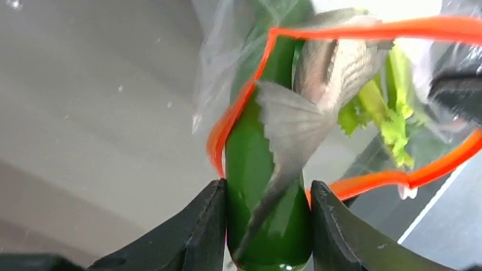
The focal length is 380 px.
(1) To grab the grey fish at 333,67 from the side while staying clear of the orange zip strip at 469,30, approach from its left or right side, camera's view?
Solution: Left
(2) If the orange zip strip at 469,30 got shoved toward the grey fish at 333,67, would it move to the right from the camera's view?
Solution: No
